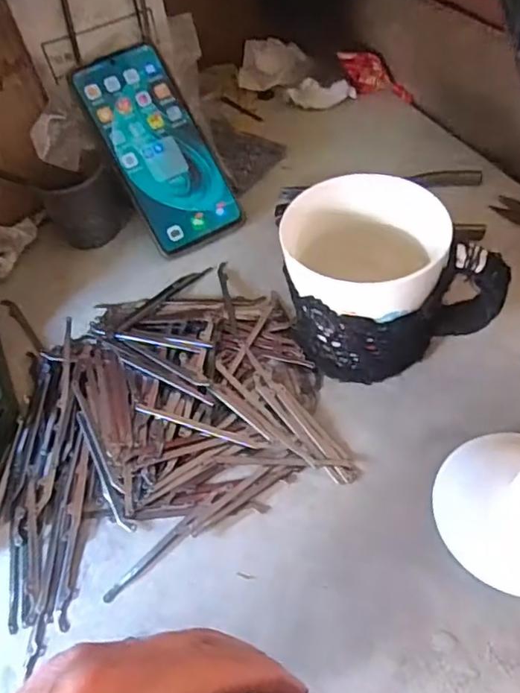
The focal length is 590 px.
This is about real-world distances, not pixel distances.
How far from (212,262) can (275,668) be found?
310mm

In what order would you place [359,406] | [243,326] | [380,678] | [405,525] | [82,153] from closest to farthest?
1. [380,678]
2. [405,525]
3. [359,406]
4. [243,326]
5. [82,153]

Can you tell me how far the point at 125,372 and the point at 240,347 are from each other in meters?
0.078

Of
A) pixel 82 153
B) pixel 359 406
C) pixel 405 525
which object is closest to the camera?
pixel 405 525

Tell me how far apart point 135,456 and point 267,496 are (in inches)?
3.26

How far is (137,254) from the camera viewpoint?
1.572ft

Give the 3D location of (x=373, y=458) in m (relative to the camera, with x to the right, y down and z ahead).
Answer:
(0.066, 0.065, 0.341)

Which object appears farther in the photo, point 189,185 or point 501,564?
point 189,185

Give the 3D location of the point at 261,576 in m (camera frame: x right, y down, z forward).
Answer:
(0.001, 0.121, 0.310)

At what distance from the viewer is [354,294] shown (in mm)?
314

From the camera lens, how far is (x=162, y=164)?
18.57 inches

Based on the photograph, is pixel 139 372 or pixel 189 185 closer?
pixel 139 372

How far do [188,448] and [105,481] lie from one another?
0.170 feet

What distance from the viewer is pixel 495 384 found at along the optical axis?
364 mm

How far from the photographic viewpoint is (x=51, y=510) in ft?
1.119

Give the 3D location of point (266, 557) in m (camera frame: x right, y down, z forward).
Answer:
(0.003, 0.113, 0.315)

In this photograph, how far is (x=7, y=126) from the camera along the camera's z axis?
1.504 ft

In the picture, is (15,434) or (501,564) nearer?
(501,564)

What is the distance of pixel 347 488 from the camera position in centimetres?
33.2

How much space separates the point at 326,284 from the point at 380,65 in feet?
1.206

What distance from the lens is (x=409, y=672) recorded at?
27.1 cm

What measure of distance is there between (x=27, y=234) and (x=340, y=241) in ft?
0.956

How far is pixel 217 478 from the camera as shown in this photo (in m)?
0.343
